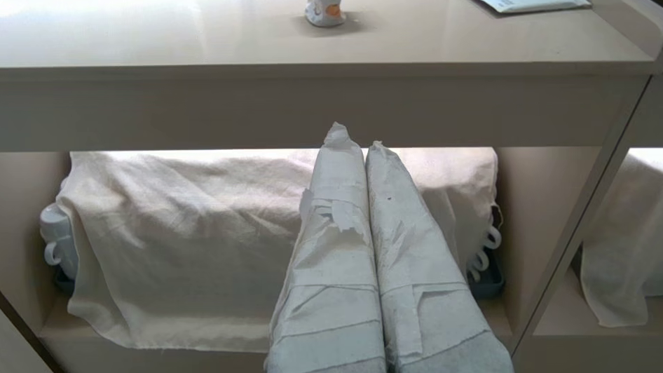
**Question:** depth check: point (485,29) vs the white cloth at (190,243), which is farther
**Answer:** The white cloth at (190,243)

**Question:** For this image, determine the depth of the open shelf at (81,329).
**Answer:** About 77.1 centimetres

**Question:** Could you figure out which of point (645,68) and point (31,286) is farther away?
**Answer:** Point (31,286)

